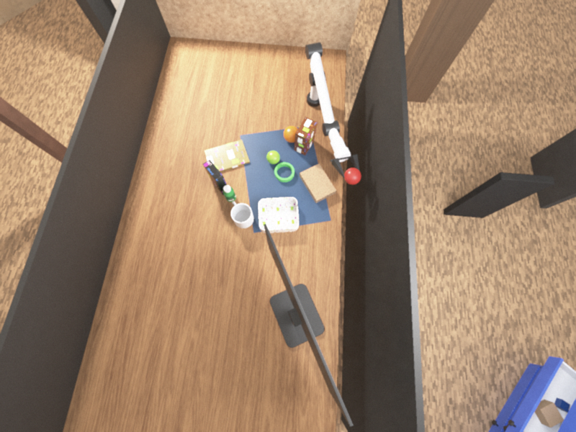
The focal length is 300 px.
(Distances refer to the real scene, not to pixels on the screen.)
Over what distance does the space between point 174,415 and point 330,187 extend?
1.12 metres

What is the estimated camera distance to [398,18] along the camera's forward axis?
1245mm

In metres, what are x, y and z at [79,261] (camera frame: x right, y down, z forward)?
(-0.781, 0.169, 1.113)

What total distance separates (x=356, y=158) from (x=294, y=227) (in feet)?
1.35

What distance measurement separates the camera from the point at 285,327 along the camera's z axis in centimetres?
121.5

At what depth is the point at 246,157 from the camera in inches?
57.25

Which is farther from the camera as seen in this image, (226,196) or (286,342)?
(226,196)

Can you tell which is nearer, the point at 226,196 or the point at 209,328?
the point at 209,328

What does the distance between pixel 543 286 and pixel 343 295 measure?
4.313 ft

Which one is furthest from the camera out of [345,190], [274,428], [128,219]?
[345,190]

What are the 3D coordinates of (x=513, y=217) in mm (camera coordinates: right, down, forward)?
(1592, 8, 2094)

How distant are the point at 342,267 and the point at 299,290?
2.524ft

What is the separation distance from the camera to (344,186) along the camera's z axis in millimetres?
2147

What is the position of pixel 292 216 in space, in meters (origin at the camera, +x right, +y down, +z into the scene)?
(0.022, 0.002, 1.372)

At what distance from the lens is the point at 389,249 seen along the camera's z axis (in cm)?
111.3

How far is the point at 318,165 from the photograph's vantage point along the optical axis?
142.2 centimetres

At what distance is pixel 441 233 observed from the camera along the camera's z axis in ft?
6.72

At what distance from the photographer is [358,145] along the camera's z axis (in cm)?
185.2

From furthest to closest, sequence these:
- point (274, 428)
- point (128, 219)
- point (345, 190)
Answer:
point (345, 190) → point (128, 219) → point (274, 428)

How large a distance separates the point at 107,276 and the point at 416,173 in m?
2.03

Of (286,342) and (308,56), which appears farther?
(308,56)

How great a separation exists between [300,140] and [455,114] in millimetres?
1672

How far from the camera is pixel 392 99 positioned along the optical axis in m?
1.24
